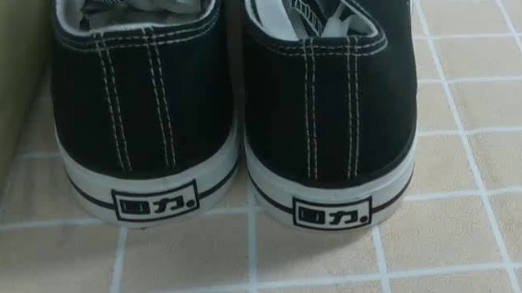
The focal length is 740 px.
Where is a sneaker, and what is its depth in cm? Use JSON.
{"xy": [327, 44], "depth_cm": 24.2}
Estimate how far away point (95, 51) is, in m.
0.241
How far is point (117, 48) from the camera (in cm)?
24.1
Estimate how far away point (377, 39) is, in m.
0.251
